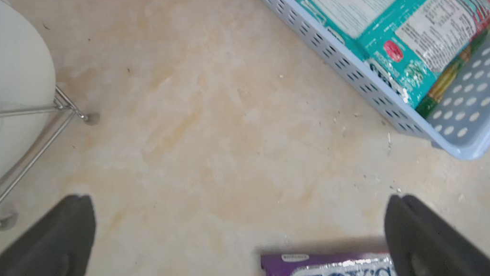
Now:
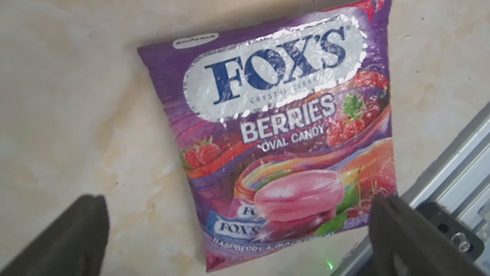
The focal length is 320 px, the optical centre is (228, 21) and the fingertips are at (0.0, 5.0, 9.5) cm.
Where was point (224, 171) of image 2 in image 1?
out of view
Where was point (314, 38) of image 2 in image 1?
[370, 272]
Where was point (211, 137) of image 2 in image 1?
out of view
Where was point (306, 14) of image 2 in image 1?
[364, 252]
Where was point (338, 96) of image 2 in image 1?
out of view
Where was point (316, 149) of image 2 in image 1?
out of view
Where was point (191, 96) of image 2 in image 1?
out of view
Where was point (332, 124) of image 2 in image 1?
out of view
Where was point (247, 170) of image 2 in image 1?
out of view
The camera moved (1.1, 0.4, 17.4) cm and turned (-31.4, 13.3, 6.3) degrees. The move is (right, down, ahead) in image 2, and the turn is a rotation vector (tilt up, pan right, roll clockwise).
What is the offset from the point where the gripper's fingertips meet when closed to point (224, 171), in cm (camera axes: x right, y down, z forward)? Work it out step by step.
Same point in image 1: out of view, so can't triangulate
Estimated depth ≈ 17.1 cm
Right of the camera ≈ -0.3 cm
Down from the camera ≈ 7.4 cm
From the fingertips = (right, down, depth) - fingertips = (-0.3, 7.4, 17.1) - (0.0, 5.0, 9.5) = (-0.3, 2.4, 7.6) cm
Would the fingertips close on that exact spot? no
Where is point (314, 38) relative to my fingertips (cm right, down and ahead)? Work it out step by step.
Same point in image 1: (370, 272)
Lens distortion: small
With the camera's turn undone = (370, 272) rotated by (31.4, -13.3, -6.3) degrees = (280, 43)
Disparity in x = 280 - 314 = -34 px
Pixels from centre = 280 - 228 = 52 px
Depth = (focal length × move right - pixels from centre × move ahead) / disparity = (320 × 1.1 - 52 × 17.4) / (-34) = (352 - 904.8) / (-34) = -552.8 / (-34) = 16.3 cm
Right of the camera = (x - centre x) × depth / focal length = (314 - 228) × 16.3 / 320 = 4.4 cm
Down from the camera = (y - centre y) × depth / focal length = (38 - 21) × 16.3 / 320 = 0.9 cm
From the fingertips = (right, down, depth) - fingertips = (4.4, 0.9, 16.3) - (0.0, 5.0, 9.5) = (4.4, -4.1, 6.8) cm
Would the fingertips close on that exact spot? no
